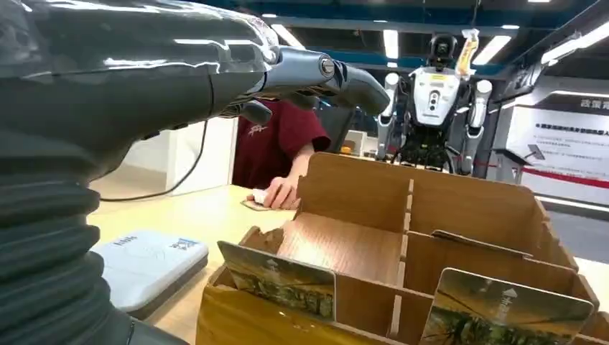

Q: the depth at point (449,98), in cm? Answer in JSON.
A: {"value_cm": 174.2}
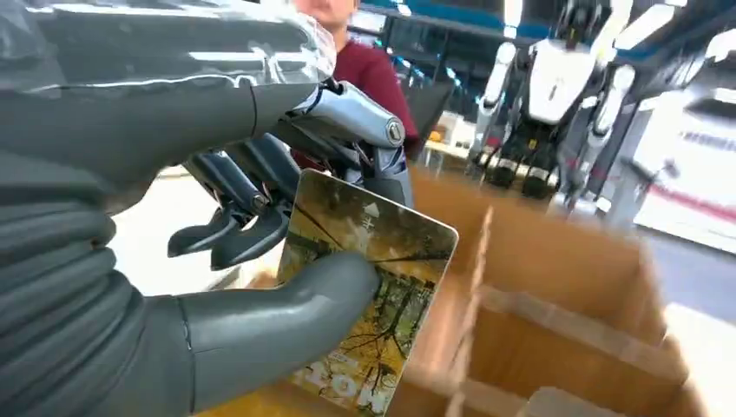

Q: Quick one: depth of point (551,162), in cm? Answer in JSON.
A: {"value_cm": 185.0}
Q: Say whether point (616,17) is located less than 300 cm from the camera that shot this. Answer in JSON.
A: {"value": true}
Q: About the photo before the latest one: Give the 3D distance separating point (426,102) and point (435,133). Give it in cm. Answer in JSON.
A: {"value_cm": 20.8}
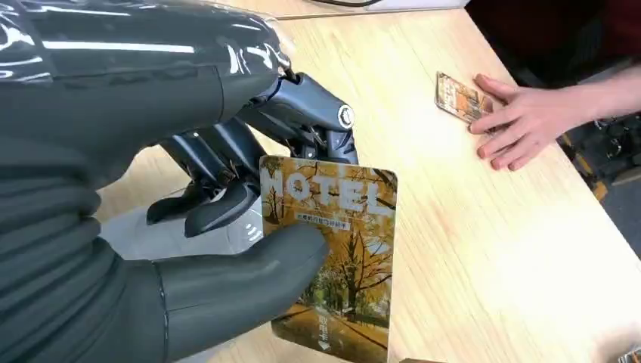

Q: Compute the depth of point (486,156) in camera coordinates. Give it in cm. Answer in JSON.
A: {"value_cm": 34.3}
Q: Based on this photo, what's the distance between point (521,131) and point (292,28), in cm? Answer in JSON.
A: {"value_cm": 25.5}
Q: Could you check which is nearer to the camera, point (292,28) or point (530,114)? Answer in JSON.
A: {"value": "point (292,28)"}
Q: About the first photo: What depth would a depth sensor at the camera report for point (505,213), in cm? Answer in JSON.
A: {"value_cm": 23.8}
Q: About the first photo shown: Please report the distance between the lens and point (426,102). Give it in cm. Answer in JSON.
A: {"value_cm": 180.2}
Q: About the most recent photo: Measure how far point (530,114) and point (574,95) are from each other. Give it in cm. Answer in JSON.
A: {"value_cm": 5.5}
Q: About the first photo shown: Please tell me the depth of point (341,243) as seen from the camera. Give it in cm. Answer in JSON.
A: {"value_cm": 24.8}
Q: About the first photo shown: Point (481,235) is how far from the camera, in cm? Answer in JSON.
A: {"value_cm": 24.4}
